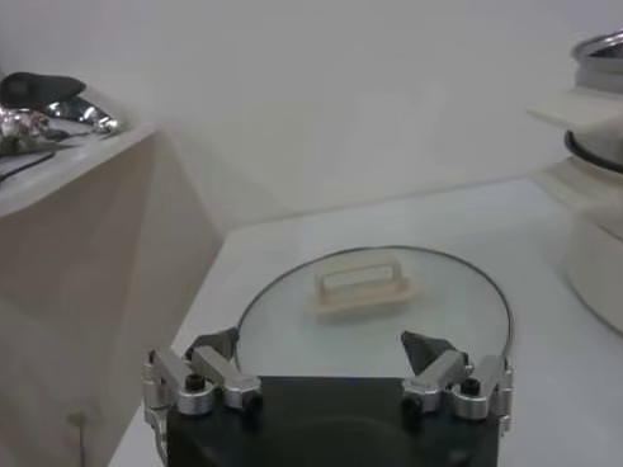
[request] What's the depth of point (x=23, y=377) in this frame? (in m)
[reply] about 0.969 metres
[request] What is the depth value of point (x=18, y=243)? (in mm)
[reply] about 808 millimetres
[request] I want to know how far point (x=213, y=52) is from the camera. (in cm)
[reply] about 62.9 centimetres
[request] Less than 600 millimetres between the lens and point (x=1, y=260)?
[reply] no
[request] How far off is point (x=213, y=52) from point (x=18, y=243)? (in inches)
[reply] about 21.7 inches
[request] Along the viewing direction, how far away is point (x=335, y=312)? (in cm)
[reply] about 46.3 centimetres
